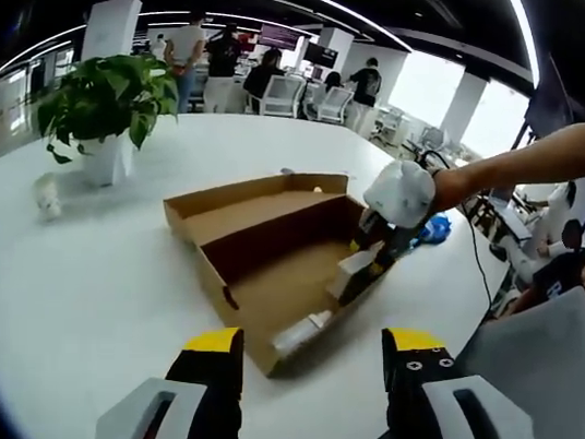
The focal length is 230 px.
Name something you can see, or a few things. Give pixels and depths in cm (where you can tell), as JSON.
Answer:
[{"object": "open brown shoe box", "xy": [243, 212], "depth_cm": 37.3}, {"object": "potted plant", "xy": [105, 101]}]

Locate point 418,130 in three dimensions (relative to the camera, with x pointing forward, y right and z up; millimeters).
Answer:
(4270, 2720, 2009)

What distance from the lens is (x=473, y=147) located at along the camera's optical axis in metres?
3.570

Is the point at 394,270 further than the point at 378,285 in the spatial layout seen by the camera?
Yes

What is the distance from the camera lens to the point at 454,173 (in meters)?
0.244

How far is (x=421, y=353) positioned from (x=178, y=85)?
108.96 inches

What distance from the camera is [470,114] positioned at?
3441 millimetres

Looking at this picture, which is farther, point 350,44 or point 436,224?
point 350,44

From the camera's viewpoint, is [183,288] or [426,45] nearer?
[183,288]

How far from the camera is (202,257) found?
0.243 metres

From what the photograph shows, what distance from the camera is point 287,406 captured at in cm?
20.2

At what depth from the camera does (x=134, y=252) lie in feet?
1.024

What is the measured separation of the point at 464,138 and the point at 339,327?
525.5cm

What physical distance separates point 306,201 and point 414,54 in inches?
246.63

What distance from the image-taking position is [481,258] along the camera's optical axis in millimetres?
557

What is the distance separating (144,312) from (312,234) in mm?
312

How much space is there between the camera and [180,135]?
27.06 inches

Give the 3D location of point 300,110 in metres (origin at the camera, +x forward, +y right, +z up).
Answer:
(3.226, 0.094, 1.644)
